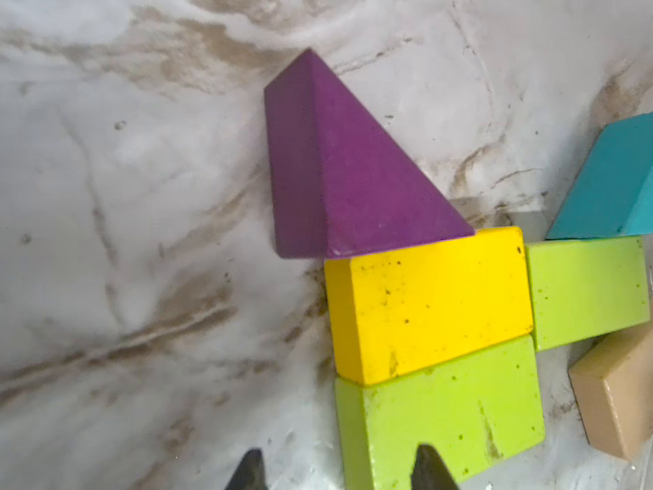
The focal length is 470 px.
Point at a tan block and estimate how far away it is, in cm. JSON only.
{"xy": [643, 370], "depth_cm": 16.5}
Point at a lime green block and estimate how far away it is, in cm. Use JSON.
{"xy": [466, 405], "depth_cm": 12.6}
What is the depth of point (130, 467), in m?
0.10
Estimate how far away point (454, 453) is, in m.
0.12
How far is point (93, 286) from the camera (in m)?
0.10
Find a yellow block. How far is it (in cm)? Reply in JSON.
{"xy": [428, 302], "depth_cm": 12.3}
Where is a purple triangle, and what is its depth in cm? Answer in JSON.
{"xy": [353, 197], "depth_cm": 9.8}
